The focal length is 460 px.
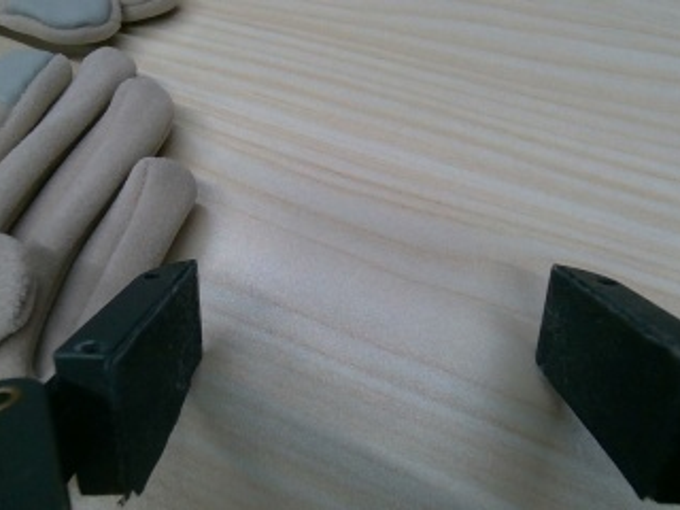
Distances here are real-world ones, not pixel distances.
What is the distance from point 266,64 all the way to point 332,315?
0.295 ft

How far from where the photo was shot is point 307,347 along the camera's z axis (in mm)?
105

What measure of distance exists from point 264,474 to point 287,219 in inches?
2.41

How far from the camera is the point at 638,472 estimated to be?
0.222ft

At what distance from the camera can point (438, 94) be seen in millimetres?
145

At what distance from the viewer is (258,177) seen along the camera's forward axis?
0.128 meters

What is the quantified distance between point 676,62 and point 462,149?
0.081 meters

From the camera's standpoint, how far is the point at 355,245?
0.118 meters

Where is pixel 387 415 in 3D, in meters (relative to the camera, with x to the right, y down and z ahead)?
(0.010, 0.034, 0.098)

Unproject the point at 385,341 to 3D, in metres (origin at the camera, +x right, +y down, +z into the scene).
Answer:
(0.010, 0.020, 0.106)

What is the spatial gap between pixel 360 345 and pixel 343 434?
0.020 metres

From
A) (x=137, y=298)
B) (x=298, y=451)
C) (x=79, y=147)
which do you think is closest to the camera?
(x=137, y=298)

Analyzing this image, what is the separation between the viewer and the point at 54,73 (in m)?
0.123

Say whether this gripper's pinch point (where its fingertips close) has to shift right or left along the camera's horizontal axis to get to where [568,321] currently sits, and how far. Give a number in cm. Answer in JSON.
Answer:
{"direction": "right", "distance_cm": 3.5}

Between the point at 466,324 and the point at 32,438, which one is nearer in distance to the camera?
the point at 32,438

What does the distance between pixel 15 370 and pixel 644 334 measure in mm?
105

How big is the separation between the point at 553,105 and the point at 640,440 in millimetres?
106

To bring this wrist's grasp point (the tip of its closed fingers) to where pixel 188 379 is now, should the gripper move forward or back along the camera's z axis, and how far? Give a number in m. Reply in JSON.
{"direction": "back", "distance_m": 0.026}

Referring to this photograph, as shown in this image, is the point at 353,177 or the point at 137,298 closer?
the point at 137,298

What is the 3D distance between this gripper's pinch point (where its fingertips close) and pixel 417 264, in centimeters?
1.5

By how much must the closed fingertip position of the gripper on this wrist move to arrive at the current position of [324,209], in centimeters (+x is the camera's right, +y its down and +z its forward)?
(-0.9, -1.9, 1.1)

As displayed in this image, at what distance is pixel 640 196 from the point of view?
0.126m

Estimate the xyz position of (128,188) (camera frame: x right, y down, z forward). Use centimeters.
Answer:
(-5.1, -1.6, 10.9)

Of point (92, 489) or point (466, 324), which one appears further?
point (466, 324)

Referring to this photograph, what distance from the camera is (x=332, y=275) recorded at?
114mm

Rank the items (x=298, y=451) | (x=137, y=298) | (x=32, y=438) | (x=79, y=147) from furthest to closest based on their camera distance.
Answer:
(x=79, y=147)
(x=298, y=451)
(x=137, y=298)
(x=32, y=438)

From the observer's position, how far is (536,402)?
0.330 feet
